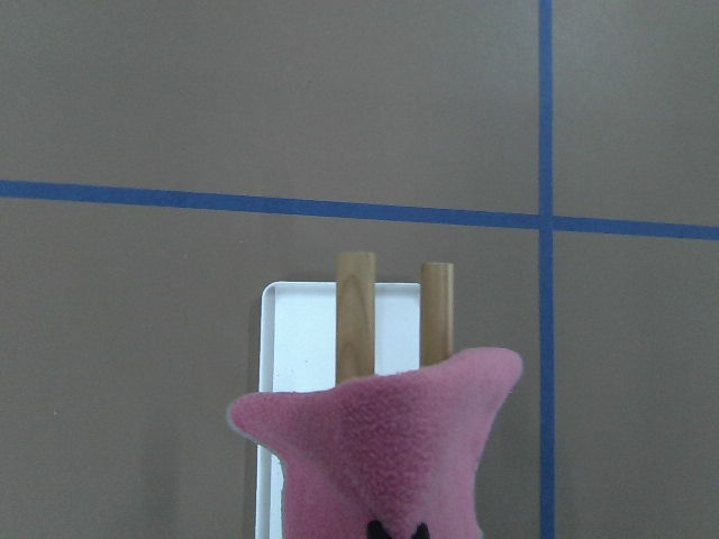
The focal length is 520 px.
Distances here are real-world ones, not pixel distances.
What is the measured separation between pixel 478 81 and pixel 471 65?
12 mm

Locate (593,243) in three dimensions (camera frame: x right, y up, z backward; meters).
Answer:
(0.161, 0.020, -0.360)

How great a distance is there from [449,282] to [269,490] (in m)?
0.17

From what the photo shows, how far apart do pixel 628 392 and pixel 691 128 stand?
0.653ft

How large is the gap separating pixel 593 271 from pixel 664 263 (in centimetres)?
5.5

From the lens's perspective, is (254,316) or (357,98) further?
(357,98)

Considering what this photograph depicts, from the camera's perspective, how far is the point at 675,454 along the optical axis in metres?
0.35

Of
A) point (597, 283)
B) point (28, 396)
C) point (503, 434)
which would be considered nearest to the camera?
point (28, 396)

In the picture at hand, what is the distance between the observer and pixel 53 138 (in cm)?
30.9

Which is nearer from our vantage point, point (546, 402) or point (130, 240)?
point (130, 240)

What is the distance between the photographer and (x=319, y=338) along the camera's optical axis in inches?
12.68

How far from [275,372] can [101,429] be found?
0.10 meters

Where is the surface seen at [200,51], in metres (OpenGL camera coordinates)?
(-0.100, 0.140, -0.329)

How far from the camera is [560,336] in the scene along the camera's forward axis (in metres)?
0.35

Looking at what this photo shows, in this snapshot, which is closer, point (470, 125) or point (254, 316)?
point (254, 316)

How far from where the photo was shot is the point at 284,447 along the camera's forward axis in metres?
0.17

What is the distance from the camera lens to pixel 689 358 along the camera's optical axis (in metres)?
0.36

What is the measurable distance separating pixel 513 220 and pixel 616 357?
0.381 feet

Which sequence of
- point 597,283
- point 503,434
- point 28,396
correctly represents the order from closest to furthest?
point 28,396
point 503,434
point 597,283

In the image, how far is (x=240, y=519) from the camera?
305 mm

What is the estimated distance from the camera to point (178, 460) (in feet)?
0.99

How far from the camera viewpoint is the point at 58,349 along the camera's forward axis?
0.30m

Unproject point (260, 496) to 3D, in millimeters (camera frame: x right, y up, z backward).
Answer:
(-59, -132, -307)
